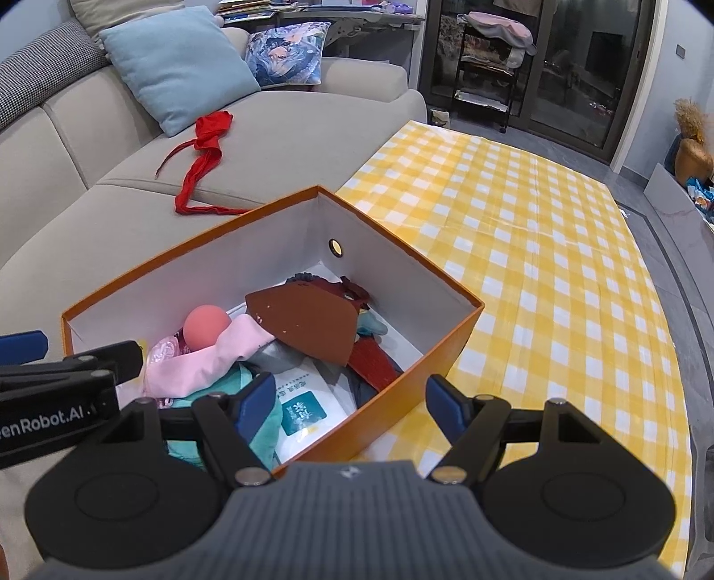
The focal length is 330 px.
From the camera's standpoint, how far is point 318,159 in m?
0.62

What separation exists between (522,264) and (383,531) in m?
0.48

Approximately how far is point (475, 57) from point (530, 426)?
2499mm

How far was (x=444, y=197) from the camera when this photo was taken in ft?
1.79

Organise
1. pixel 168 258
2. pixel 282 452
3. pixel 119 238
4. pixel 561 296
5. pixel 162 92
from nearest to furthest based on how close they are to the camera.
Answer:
pixel 282 452 → pixel 168 258 → pixel 561 296 → pixel 119 238 → pixel 162 92

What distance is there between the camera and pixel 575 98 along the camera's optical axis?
181.0cm

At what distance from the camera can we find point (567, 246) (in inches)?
19.25

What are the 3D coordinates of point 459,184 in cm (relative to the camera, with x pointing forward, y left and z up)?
(58.4, -20.4, 22.1)

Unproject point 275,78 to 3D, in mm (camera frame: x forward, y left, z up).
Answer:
(963, 268, 779)

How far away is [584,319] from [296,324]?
1.259ft

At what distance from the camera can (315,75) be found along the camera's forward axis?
3.131 ft

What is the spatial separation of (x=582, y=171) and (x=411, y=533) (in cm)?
248.7

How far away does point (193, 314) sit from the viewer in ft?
1.00

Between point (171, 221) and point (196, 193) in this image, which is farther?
point (196, 193)

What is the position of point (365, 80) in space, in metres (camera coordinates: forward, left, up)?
(0.995, -0.047, 0.775)

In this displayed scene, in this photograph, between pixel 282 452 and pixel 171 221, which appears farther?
pixel 171 221

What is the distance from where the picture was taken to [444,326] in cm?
29.2

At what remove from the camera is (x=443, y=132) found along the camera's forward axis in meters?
0.76

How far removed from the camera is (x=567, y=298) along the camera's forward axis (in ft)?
1.34

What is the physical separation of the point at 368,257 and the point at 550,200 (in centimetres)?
50.0

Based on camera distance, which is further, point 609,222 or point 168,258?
point 609,222

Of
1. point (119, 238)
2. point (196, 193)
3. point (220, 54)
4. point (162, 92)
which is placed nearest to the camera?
point (119, 238)

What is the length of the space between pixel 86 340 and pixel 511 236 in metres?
0.58
